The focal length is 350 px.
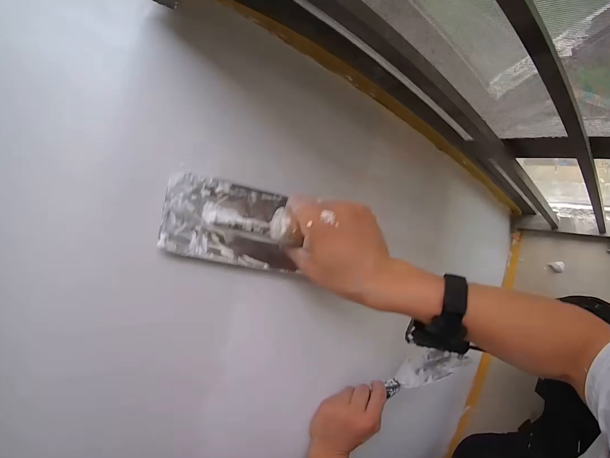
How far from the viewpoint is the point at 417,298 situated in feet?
0.948

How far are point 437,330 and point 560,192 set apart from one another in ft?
2.165

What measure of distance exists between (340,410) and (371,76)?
16.83 inches

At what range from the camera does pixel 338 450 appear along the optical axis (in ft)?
1.362

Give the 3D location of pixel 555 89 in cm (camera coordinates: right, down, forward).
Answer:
(22.4, -12.3, 23.0)

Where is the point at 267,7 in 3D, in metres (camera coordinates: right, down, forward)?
(-0.040, -0.218, 0.288)

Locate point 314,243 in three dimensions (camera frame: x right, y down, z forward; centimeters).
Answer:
(0.8, 1.3, 30.7)

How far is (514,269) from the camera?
0.754 m

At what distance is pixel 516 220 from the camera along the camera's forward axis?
75.6cm

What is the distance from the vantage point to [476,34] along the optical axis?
358 millimetres

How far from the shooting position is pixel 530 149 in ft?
1.301

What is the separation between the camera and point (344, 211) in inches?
12.25

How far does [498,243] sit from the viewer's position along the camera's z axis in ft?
2.374

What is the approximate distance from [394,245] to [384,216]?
0.049 meters

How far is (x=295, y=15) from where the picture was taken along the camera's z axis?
0.976ft
